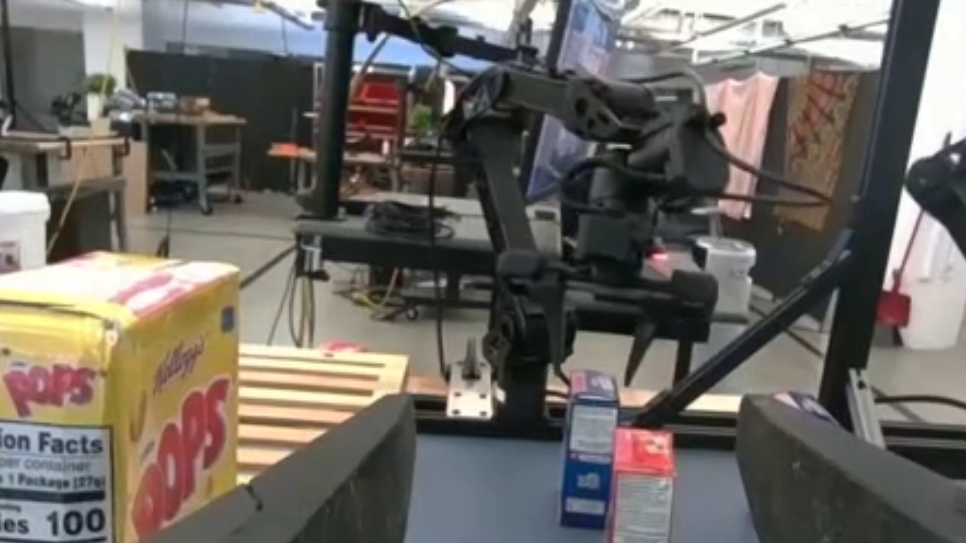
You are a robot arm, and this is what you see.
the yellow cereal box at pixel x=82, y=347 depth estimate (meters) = 0.138
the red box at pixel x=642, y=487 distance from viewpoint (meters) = 0.472
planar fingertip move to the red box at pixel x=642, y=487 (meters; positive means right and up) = [+0.074, -0.223]
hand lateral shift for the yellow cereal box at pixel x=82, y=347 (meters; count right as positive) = -0.095
